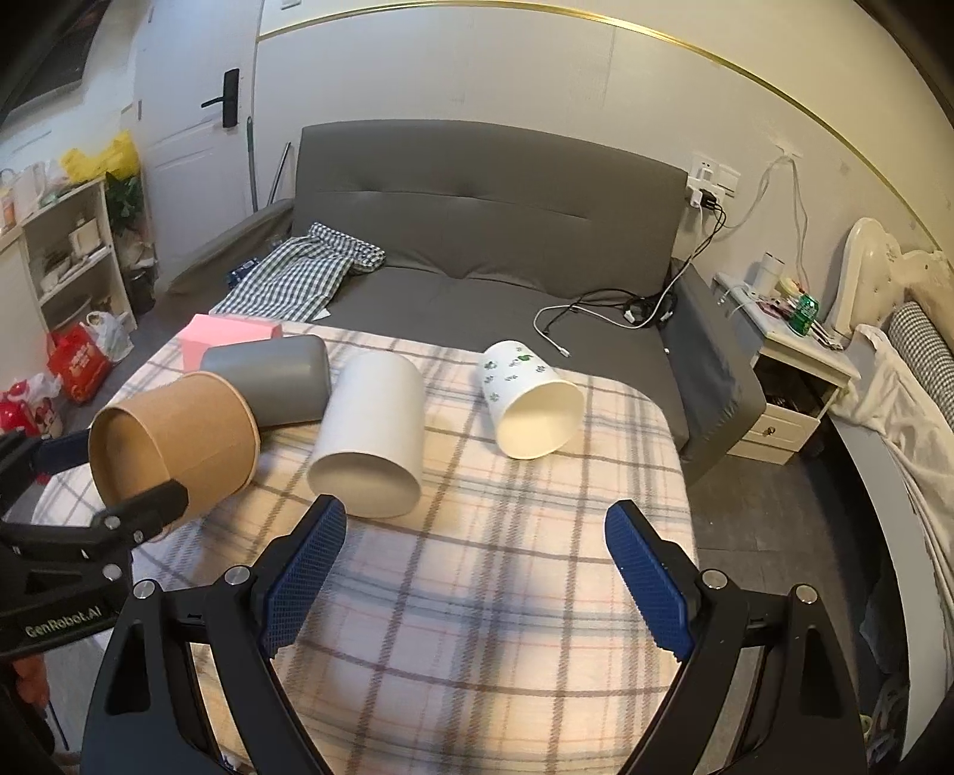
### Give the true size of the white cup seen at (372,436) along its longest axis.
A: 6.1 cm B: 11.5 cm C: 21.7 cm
B

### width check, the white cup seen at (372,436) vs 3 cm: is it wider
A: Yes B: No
A

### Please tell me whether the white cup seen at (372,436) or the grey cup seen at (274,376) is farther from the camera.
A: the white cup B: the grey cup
B

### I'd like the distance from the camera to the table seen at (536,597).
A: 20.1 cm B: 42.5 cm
A

